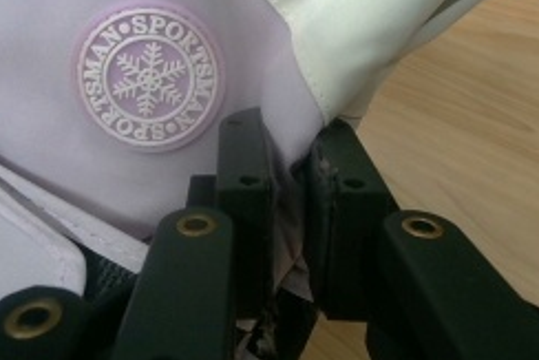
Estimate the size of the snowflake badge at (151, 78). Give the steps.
Real size ≈ 2.7 cm
Edges: (78, 78), (219, 78)
Size in the image = 219 − 78 = 141 px
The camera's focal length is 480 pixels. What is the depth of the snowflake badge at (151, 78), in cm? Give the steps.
Distance = focal length × real size / size in the image = 480 × 2.7 / 141 = 9.2 cm
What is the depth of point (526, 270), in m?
0.224
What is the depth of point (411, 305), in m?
0.061
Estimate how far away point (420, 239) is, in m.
0.068
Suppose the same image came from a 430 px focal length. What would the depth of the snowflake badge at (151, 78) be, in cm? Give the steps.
Distance = focal length × real size / size in the image = 430 × 2.7 / 141 = 8.2 cm
